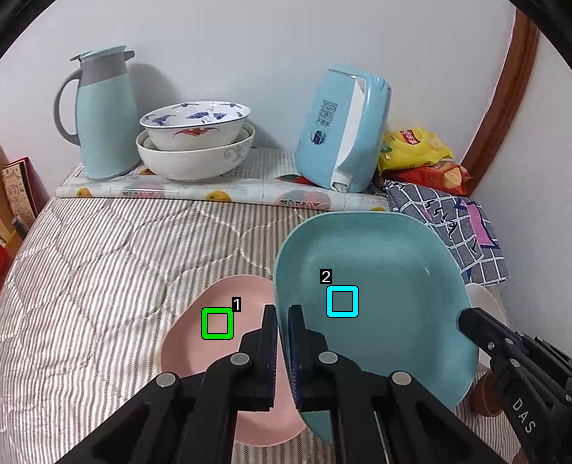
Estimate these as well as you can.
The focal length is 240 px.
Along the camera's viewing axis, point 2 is 14.4 centimeters out.
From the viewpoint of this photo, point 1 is 21.3 centimeters away.
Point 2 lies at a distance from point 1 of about 13.2 centimeters.
